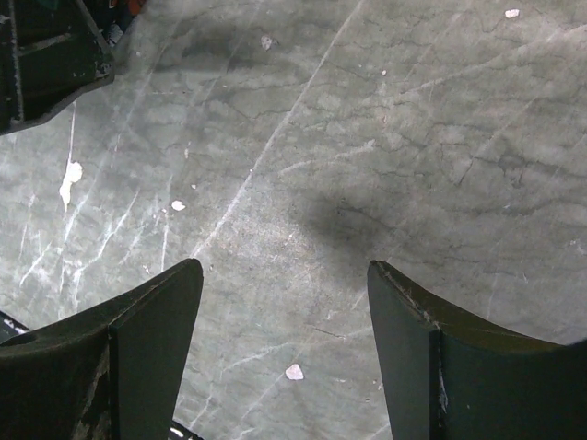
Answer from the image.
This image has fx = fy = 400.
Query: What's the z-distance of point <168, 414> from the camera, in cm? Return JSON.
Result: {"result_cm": 11.5}
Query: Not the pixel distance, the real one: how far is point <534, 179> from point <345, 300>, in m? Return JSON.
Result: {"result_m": 0.093}
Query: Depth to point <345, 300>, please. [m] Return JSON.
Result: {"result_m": 0.186}
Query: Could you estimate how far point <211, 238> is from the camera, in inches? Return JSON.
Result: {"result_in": 8.3}
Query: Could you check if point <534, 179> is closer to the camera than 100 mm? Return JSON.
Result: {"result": false}
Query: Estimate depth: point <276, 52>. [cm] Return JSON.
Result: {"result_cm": 17.8}
